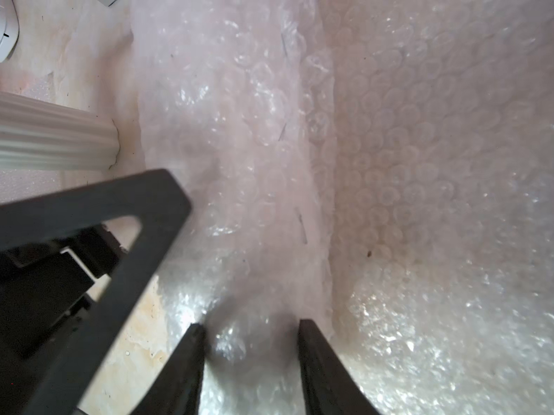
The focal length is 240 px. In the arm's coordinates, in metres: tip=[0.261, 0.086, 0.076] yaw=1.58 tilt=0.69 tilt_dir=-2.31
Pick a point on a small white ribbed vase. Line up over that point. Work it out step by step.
Small white ribbed vase: pixel (30, 143)
Where the gripper would land: (250, 343)
Error right in the picture ≈ -0.208 m
Error up in the picture ≈ 0.099 m
Picture right, in the arm's axes = (cos(yaw), sin(yaw)) = (cos(1.58), sin(1.58)) = (-0.009, 1.000)
Picture up, in the arm's axes = (-sin(yaw), cos(yaw)) = (-1.000, -0.009)
Move = error right × picture right + error up × picture up = -0.208 × (-0.009, 1.000) + 0.099 × (-1.000, -0.009) = (-0.097, -0.209) m
New position = tip + move = (0.261, 0.086) + (-0.097, -0.209) = (0.164, -0.123) m
Length of the move = √((-0.097)² + (-0.209)²) = 0.230 m
Lined up before moving (within 0.02 m)? 0.230 ≥ 0.02, so no
